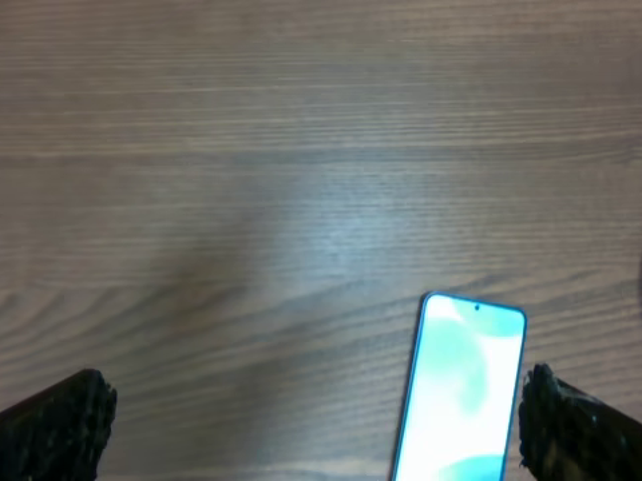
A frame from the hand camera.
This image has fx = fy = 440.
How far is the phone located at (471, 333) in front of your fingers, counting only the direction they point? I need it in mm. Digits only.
170
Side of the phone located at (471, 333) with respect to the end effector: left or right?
right
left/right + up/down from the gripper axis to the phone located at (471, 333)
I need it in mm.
right 103; down 117
